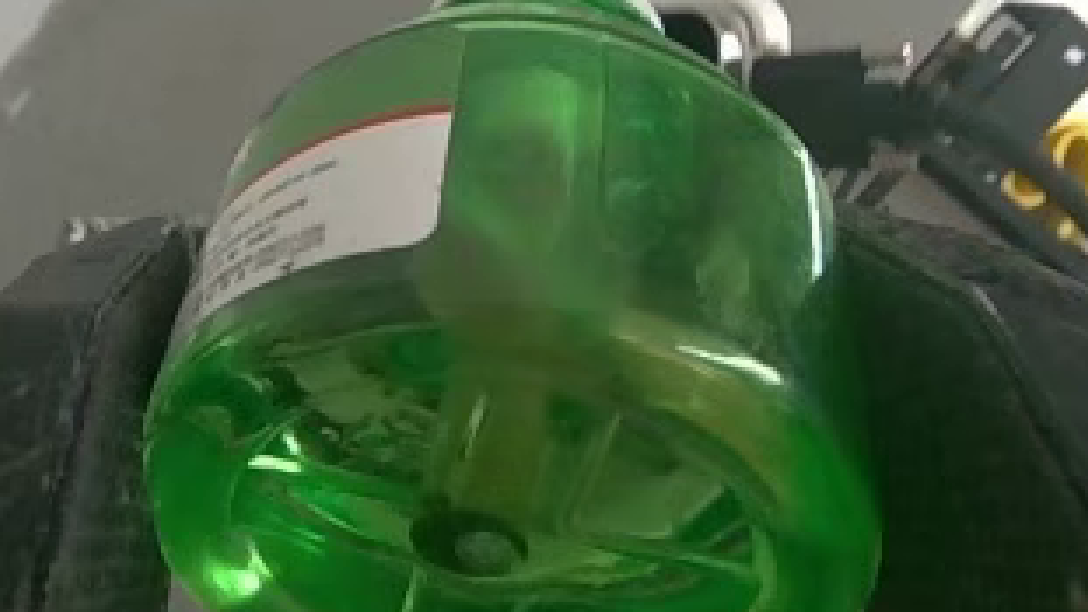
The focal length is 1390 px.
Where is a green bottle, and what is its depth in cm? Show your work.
Pixel: (505, 445)
Edges: (151, 405), (836, 304)
Span in pixels = √((836 − 151)² + (405 − 304)²) = 692 px
Actual span ≈ 4.1 cm
Distance from the camera = focal length × actual span / span in pixels = 1390 × 4.1 / 692 = 8.2 cm
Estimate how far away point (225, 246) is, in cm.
8.6
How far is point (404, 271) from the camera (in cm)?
7.6
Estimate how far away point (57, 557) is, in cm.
6.3
